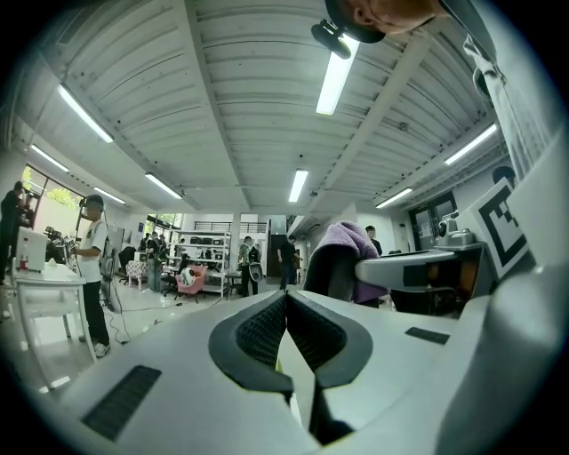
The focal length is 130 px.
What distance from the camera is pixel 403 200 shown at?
3856 mm

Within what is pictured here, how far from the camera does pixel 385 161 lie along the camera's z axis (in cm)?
244.2

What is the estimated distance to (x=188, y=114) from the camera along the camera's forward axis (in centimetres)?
140.8

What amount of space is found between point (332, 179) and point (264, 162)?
5.268ft

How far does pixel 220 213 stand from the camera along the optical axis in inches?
183.04

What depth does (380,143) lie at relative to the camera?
2.008 m

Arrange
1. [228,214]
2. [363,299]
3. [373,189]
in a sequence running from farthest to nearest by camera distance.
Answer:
[228,214], [373,189], [363,299]

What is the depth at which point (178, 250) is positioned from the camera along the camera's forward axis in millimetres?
3845

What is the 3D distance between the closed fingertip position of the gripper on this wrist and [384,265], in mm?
94

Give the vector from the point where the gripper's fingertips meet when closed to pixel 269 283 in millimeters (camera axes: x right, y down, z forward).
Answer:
(-552, 2220, 4751)

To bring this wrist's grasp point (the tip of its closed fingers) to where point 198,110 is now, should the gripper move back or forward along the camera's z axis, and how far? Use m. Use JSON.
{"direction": "forward", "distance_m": 1.293}

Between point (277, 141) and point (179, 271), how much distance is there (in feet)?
13.173

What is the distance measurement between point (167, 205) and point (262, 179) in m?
3.925

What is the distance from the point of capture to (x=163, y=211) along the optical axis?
4.123 meters

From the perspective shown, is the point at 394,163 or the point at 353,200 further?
the point at 353,200

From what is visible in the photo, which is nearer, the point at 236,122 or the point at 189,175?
the point at 236,122

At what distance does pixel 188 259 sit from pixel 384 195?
6534 mm

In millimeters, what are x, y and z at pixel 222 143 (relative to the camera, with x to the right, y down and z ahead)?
(-978, -1296, 1844)

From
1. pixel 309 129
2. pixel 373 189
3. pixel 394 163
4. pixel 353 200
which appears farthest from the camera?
pixel 353 200

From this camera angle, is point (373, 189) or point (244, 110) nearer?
point (244, 110)

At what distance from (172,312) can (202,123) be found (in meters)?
3.486

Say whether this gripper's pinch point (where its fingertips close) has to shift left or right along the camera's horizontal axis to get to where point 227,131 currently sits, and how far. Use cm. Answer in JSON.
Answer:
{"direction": "left", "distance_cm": 95.1}

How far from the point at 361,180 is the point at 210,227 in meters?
5.326

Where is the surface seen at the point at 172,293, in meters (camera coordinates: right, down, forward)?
(-3.137, 1.959, 2.899)

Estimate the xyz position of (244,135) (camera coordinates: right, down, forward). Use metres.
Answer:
(-0.678, -1.513, 1.983)

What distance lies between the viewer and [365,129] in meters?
1.616

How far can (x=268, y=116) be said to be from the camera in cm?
167.7
